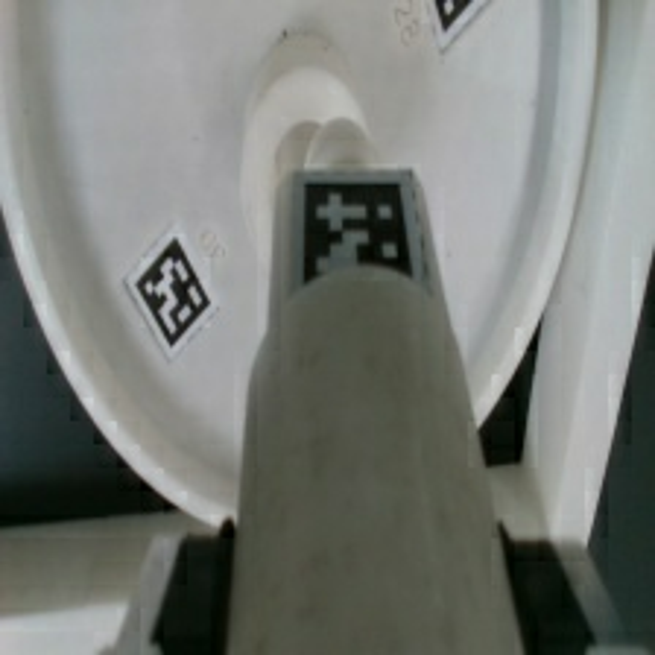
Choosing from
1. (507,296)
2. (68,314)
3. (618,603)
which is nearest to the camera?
(68,314)

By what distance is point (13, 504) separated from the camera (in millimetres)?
203

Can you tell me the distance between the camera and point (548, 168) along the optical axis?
0.177m

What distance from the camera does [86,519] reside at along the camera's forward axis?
210 mm

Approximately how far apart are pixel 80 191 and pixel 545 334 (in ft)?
0.614

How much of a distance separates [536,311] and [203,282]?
0.435ft

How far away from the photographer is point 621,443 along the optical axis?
0.234 metres

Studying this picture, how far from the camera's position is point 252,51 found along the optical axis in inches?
6.24

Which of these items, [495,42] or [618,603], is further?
[618,603]

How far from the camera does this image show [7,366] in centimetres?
18.4

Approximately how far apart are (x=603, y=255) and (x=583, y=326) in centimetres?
1.9

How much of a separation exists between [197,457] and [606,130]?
0.173 meters

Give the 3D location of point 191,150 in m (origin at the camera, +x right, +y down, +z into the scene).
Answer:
(-0.050, -0.035, 0.166)

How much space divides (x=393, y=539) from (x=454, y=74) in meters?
0.132

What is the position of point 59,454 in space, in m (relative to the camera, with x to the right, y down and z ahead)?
(-0.117, 0.032, 0.199)

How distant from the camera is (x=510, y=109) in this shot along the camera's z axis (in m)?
0.175

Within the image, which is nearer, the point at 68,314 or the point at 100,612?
the point at 68,314

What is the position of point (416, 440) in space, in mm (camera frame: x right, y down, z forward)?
(13, 10, 70)

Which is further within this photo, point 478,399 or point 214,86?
point 478,399

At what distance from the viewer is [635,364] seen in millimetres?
220

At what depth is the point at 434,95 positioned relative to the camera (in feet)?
0.560

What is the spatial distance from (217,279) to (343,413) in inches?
4.78

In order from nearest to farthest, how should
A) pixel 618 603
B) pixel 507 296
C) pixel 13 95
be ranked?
1. pixel 13 95
2. pixel 507 296
3. pixel 618 603
